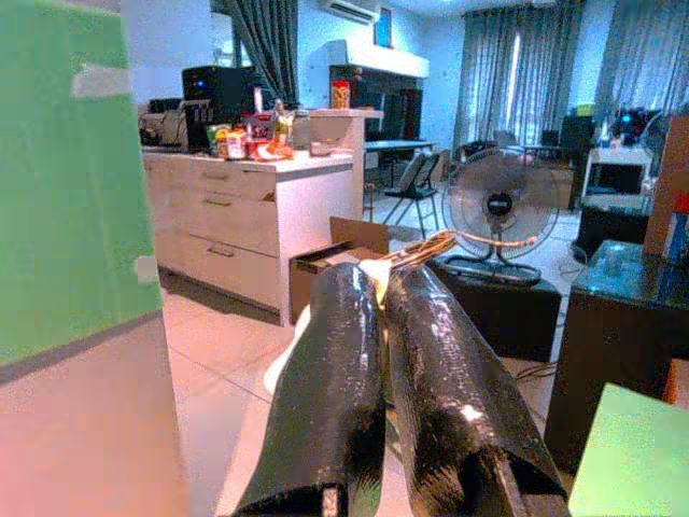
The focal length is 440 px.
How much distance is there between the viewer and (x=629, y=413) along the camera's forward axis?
1.846ft

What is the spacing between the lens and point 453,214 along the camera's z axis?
1653 mm

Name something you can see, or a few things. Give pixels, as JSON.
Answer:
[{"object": "white counter", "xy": [252, 232]}]

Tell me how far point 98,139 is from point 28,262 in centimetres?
18.5

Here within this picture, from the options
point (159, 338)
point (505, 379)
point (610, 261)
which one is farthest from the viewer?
point (610, 261)

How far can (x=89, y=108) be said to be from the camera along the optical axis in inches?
22.66

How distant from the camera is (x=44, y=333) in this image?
584 millimetres

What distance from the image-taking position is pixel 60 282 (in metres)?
0.588

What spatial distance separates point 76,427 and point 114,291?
21.1 cm

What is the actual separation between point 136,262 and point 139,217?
0.231 feet

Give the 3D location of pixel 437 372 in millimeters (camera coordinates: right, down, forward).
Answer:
(13, 17, 62)

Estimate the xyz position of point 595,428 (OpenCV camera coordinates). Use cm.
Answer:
(30.9, 21.3, 53.5)

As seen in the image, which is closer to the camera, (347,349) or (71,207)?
(347,349)

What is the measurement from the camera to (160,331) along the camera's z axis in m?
0.729

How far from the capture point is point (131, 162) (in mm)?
633

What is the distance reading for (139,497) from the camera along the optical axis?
0.759 metres

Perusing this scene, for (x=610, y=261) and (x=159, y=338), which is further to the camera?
(x=610, y=261)

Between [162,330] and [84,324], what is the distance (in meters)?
0.129
